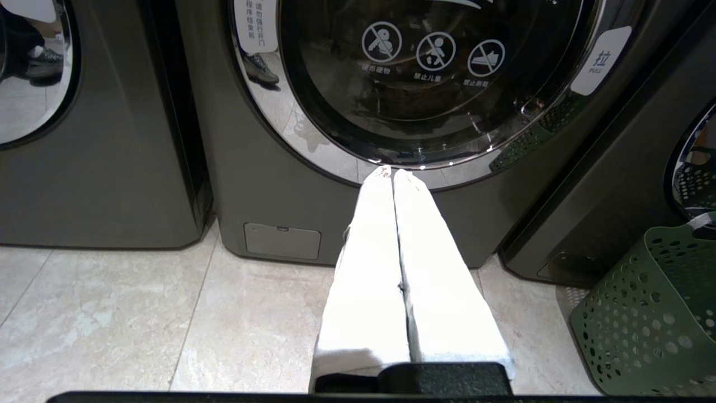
- more distant of the point at (x=286, y=313) / the point at (x=643, y=130): point at (x=286, y=313)
- more distant of the point at (x=560, y=215) / the point at (x=152, y=125): point at (x=560, y=215)
- more distant of the point at (x=585, y=57) / the point at (x=536, y=339): point at (x=536, y=339)
- the point at (x=634, y=352) camera distance (inches): 27
- the point at (x=634, y=352)–the point at (x=560, y=215) distance (inches): 11
